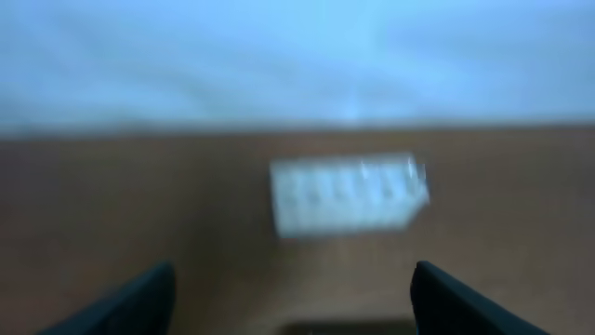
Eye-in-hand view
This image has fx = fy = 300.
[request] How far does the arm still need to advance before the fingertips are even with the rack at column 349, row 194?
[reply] 9.9 inches
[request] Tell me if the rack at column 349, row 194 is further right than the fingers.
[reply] Yes
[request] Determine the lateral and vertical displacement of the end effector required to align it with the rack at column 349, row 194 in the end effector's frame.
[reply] 2.2 inches right, then 4.7 inches down
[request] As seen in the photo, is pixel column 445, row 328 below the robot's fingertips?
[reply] Yes
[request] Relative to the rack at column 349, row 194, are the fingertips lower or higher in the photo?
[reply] Lower
